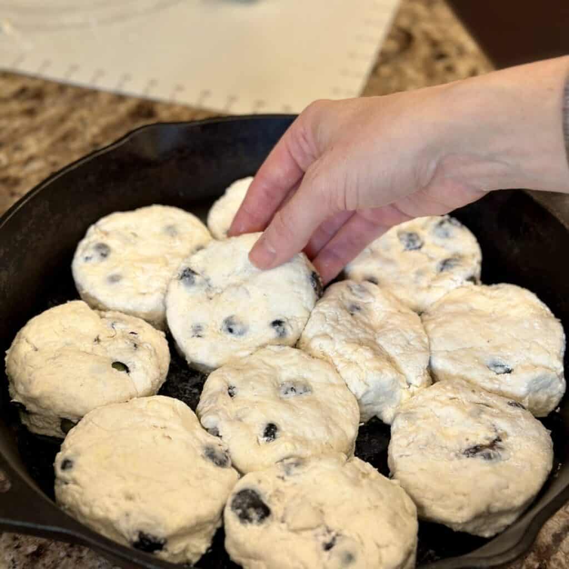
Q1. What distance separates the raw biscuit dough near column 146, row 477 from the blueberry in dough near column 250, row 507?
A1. 41 millimetres.

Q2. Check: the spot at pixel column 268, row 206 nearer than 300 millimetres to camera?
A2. Nope.

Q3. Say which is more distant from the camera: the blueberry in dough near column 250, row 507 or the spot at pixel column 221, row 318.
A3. The spot at pixel column 221, row 318.

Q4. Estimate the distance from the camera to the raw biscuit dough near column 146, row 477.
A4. 380 millimetres.

